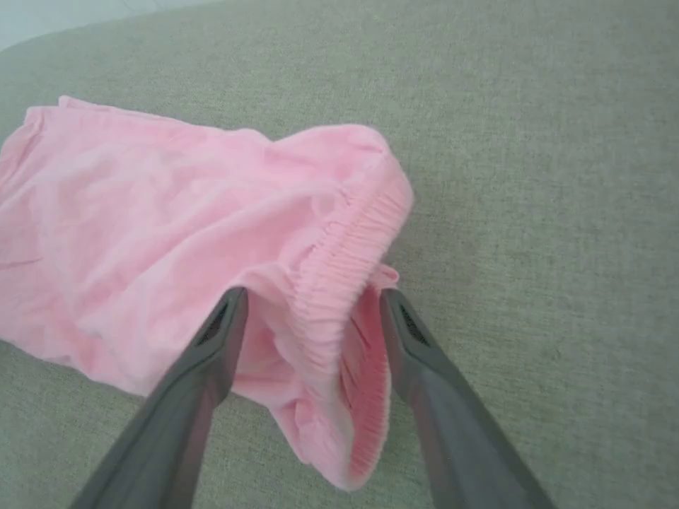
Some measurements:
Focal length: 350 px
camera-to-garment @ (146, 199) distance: 18.7 centimetres.
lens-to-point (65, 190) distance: 19.7 centimetres.
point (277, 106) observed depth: 23.0 centimetres.
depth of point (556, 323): 14.4 centimetres.
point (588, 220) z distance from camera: 16.0 centimetres.
